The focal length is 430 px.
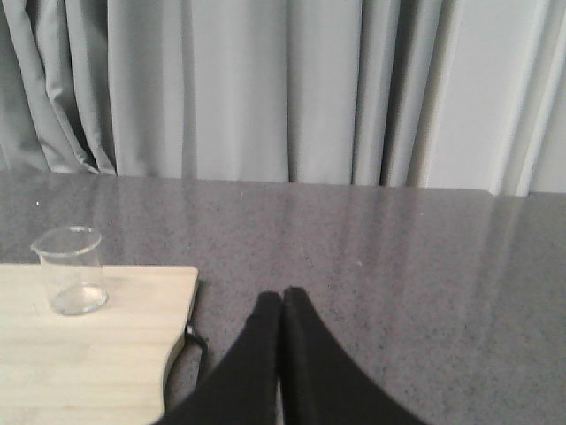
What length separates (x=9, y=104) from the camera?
689 millimetres

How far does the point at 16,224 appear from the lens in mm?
552

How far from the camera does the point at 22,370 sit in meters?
0.302

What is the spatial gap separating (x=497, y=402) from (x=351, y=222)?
31.8cm

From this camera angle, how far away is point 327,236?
56.5 cm

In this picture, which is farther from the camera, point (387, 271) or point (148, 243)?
point (148, 243)

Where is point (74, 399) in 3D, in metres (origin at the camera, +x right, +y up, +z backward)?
(-0.136, -0.126, -0.281)

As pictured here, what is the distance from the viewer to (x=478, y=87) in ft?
2.309

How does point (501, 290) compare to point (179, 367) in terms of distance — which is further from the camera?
point (501, 290)

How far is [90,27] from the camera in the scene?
2.119 feet

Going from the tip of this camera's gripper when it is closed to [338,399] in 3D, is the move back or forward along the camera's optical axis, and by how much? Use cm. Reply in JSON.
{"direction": "back", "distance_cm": 4.9}

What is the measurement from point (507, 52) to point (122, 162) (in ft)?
2.121

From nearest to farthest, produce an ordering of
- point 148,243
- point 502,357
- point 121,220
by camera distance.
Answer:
point 502,357 → point 148,243 → point 121,220

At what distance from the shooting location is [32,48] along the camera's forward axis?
644mm

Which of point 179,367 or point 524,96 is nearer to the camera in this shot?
point 179,367

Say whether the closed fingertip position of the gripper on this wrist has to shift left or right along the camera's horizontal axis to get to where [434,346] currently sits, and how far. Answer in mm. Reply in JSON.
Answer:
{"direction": "right", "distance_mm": 128}

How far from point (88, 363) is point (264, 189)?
1.448 ft

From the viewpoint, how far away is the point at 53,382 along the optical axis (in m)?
0.294

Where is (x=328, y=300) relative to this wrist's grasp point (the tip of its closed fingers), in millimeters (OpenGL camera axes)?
(42, -65, -314)

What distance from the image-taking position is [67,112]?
2.255ft

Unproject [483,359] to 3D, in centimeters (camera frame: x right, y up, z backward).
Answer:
(16.5, -13.1, -36.7)

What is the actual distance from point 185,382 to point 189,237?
24.1 centimetres

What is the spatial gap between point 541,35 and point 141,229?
2.130 ft

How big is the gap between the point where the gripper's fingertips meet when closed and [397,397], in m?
0.249

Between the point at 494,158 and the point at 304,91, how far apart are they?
346 millimetres

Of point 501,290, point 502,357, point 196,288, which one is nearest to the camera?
point 502,357

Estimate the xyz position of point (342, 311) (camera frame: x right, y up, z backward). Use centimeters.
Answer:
(5.4, -10.4, -41.7)
